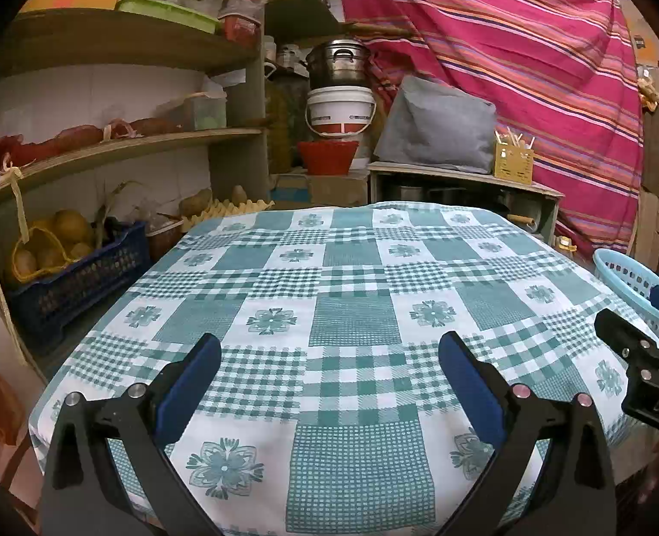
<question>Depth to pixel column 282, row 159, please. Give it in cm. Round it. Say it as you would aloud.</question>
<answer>one hundred centimetres</answer>
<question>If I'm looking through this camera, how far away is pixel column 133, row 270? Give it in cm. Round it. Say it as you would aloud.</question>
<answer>forty-four centimetres</answer>
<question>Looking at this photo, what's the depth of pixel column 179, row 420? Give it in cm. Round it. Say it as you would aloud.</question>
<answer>seven centimetres</answer>
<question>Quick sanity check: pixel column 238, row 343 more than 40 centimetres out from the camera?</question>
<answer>no</answer>
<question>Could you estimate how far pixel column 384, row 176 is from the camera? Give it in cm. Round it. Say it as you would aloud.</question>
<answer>ninety-six centimetres</answer>
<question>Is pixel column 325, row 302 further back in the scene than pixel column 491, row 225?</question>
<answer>no</answer>
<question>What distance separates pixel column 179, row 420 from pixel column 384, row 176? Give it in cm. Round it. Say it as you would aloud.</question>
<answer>one hundred one centimetres</answer>
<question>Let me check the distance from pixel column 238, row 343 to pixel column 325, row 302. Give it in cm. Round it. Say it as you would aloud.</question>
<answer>ten centimetres</answer>
